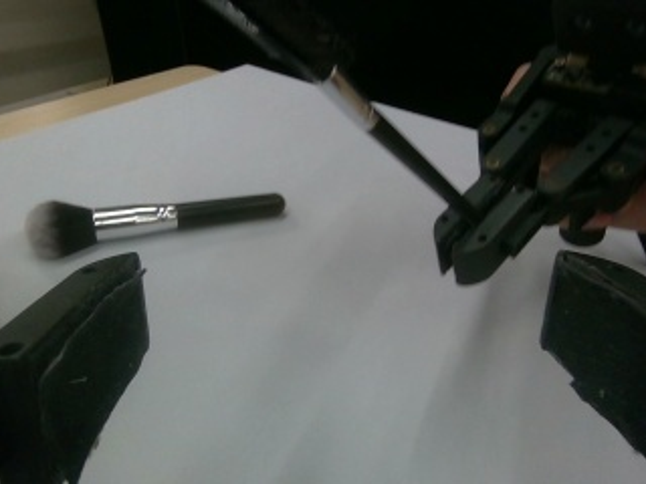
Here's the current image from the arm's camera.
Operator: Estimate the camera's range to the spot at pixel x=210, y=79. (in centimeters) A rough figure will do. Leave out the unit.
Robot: 55
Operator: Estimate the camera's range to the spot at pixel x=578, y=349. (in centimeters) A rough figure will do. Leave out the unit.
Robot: 8
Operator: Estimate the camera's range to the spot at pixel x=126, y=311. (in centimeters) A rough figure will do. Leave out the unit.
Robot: 8
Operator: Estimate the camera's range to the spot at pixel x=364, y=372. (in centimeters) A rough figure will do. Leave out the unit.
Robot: 22
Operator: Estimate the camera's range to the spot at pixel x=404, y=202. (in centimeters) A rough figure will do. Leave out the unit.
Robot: 37
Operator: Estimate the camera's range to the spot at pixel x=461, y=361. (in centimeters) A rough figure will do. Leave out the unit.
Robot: 24
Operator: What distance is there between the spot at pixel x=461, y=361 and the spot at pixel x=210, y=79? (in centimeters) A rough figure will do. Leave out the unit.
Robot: 46
